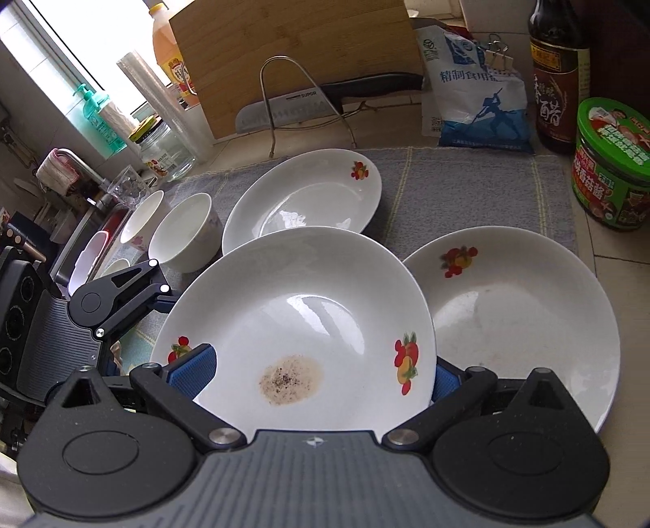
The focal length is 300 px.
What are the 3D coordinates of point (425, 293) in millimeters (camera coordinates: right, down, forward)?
(82, 12, 214)

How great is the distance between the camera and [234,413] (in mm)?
154

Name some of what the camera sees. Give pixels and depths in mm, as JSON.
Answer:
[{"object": "grey cloth", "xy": [466, 190], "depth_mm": 257}, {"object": "knife", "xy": [284, 109], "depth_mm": 374}]

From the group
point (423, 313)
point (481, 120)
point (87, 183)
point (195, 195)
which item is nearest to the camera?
point (423, 313)

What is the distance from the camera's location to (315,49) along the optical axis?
30.2cm

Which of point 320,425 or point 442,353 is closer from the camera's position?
point 320,425

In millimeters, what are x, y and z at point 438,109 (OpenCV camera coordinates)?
(145, -198, 294)

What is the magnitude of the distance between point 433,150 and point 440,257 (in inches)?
6.51

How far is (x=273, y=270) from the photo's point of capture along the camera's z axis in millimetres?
185

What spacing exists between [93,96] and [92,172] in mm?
272

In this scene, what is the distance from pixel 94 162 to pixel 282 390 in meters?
1.174

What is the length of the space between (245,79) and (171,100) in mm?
203

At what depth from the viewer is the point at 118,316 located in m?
0.183

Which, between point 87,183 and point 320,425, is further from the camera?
point 87,183

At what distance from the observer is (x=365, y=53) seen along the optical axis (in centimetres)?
28.5

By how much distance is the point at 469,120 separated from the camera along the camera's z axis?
10.05 inches

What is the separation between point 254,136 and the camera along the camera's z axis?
0.533 m

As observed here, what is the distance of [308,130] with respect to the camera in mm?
443
